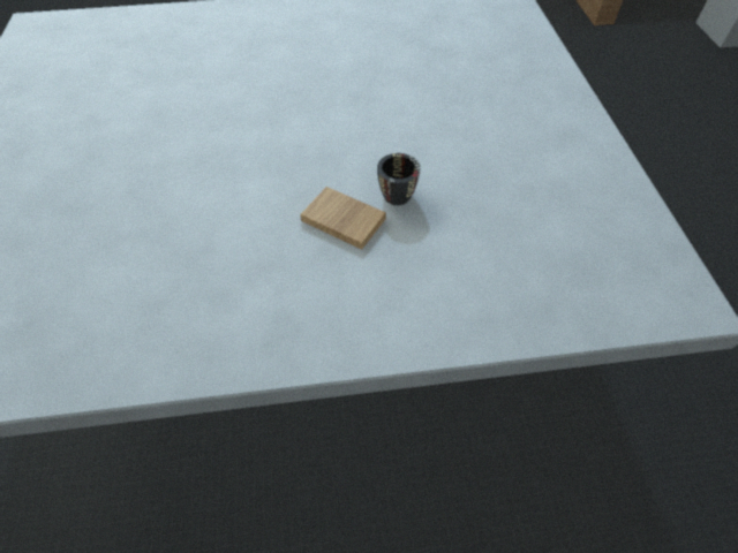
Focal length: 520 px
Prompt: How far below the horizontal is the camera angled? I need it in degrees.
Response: 54°

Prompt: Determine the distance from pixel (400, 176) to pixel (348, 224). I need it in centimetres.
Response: 9 cm

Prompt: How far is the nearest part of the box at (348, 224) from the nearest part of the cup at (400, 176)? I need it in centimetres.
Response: 2 cm

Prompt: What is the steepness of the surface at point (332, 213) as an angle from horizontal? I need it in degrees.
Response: 0°

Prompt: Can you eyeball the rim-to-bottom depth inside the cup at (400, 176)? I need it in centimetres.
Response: 4 cm

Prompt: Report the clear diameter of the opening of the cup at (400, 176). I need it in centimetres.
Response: 4 cm

